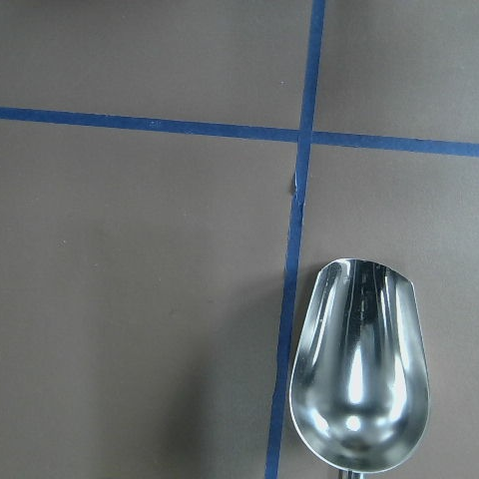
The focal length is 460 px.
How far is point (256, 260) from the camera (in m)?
0.366
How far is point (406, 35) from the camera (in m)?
0.358
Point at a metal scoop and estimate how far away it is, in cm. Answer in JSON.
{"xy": [360, 375], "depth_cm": 33.9}
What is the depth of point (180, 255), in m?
0.371
